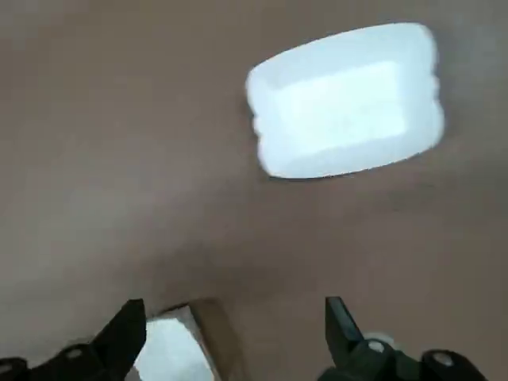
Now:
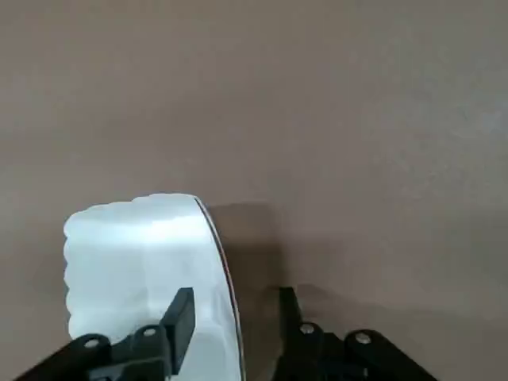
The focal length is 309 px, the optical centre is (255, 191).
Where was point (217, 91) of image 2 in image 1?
[176, 243]
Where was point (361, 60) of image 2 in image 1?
[242, 223]
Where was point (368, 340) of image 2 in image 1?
on the gripper
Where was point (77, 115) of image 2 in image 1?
[105, 262]
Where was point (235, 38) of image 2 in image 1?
[178, 215]
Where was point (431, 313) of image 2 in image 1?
[296, 332]
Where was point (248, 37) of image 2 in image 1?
[184, 214]
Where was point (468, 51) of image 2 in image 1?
[287, 215]
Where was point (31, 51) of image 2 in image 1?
[66, 230]
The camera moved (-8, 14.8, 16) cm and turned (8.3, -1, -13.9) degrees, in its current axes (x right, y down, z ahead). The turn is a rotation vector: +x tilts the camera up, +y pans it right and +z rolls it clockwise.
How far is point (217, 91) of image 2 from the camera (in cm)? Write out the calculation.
Same point in image 1: (176, 243)
Lens distortion: small
Corrected for the turn = (176, 243) rotated by (-8.3, 1, 13.9) degrees = (163, 269)
Disparity in y = 269 - 91 = 178 px
Pixels from centre = 269 - 191 = 78 px
Depth = (focal length * move down - pixels from centre * move ahead) / disparity = (309 * 14.8 - 78 * 16) / 178 = (4573.2 - 1248) / 178 = 3325.2 / 178 = 18.7 cm
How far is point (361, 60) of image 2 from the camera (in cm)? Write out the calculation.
Same point in image 1: (242, 223)
Lens distortion: small
Corrected for the turn = (242, 223) rotated by (-8.3, 1, 13.9) degrees = (234, 265)
Disparity in y = 265 - 60 = 205 px
Pixels from centre = 265 - 191 = 74 px
Depth = (focal length * move down - pixels from centre * move ahead) / disparity = (309 * 14.8 - 74 * 16) / 205 = (4573.2 - 1184) / 205 = 3389.2 / 205 = 16.5 cm
